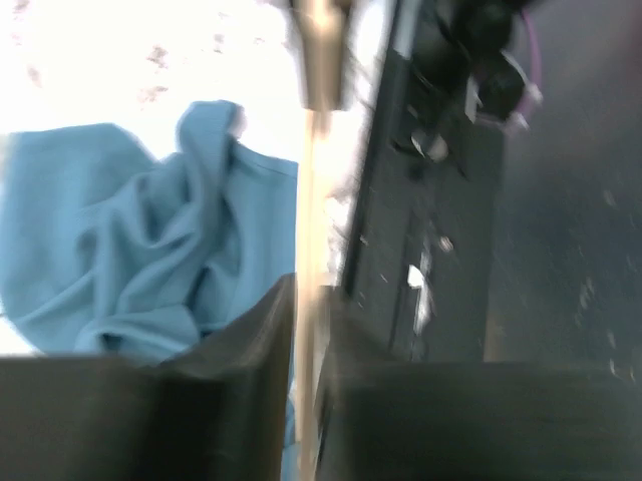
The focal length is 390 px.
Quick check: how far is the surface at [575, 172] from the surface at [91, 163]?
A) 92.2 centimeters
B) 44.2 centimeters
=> B
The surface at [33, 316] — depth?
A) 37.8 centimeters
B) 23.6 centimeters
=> B
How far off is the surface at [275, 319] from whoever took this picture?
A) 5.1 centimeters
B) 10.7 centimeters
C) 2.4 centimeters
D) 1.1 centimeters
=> B
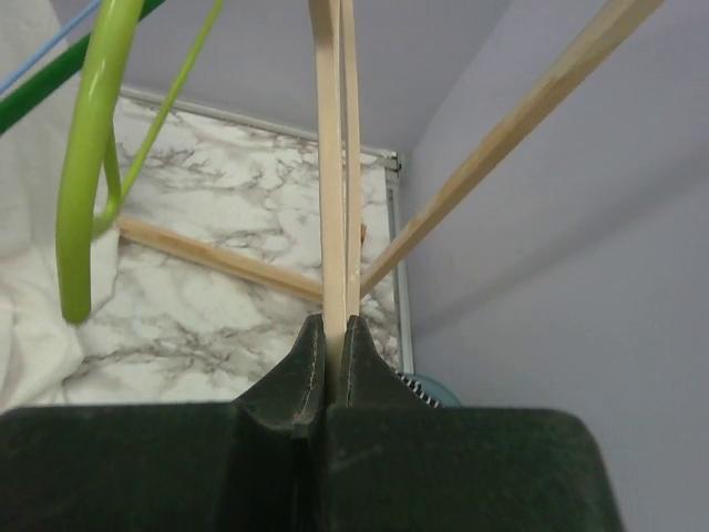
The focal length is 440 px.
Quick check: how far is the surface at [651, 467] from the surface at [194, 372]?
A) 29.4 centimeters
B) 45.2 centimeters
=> B
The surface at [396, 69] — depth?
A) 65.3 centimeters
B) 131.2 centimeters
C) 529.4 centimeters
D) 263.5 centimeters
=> A
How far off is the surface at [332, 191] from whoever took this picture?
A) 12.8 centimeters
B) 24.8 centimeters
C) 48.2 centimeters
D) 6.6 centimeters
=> A
